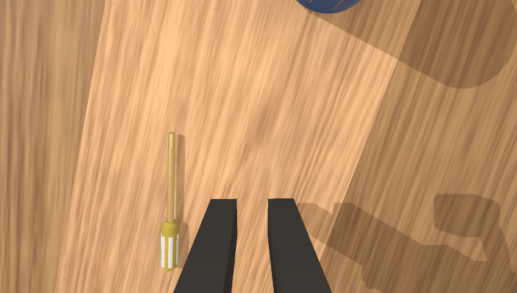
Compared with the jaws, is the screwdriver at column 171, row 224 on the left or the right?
left
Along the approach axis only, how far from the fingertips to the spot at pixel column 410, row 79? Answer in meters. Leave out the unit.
0.076
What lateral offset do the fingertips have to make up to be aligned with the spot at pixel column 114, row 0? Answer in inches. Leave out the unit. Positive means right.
-3.6
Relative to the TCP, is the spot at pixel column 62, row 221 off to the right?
Nope.
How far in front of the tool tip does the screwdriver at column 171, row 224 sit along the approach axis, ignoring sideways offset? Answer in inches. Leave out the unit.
2.3
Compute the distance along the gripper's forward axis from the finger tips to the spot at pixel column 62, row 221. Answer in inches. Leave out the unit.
2.7
